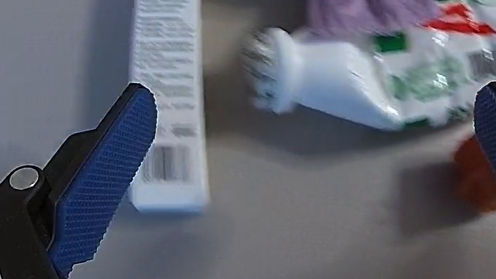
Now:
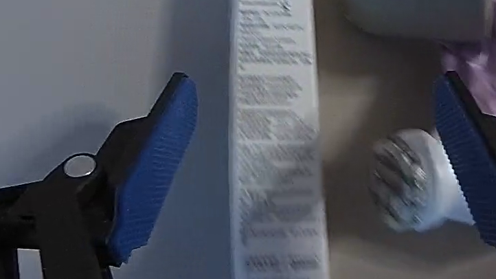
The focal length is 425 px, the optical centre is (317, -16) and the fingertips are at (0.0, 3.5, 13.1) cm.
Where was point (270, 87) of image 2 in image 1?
[163, 1]
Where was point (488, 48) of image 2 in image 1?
out of view
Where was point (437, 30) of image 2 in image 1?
out of view
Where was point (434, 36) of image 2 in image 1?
out of view
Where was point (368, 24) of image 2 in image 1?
out of view
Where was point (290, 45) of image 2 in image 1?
out of view
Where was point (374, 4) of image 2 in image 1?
out of view
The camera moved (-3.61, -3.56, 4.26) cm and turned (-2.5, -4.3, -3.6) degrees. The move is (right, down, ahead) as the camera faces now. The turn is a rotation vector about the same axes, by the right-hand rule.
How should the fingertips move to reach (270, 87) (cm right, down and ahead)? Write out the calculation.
In image 1: (163, 1)
Lens distortion: small
With the camera's turn undone = (163, 1) rotated by (2.5, 4.3, 3.6) degrees = (198, -26)
Shift in y = -26 - 87 = -113 px
Pixels from centre = -26 - (-16) = -10 px
Depth = (focal length · move down - pixels from centre · move ahead) / shift = (425 · (-3.56) - (-10) · 4.26) / (-113) = (-1513 - (-42.6)) / (-113) = -1470.4 / (-113) = 13.0 cm
Right of the camera ≈ -1.5 cm
Down from the camera ≈ 3.3 cm
Offset = (right, down, depth) - fingertips = (-1.5, 3.3, 13.0) - (0.0, 3.5, 13.1) = (-1.5, -0.2, -0.1) cm
Between the fingers? yes
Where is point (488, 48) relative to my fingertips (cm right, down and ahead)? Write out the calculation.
In image 1: out of view, so can't triangulate
Depth ≈ 14.7 cm
Right of the camera ≈ 6.4 cm
Down from the camera ≈ 2.4 cm
Offset = (right, down, depth) - fingertips = (6.4, 2.4, 14.7) - (0.0, 3.5, 13.1) = (6.4, -1.1, 1.6) cm
Between the fingers? no
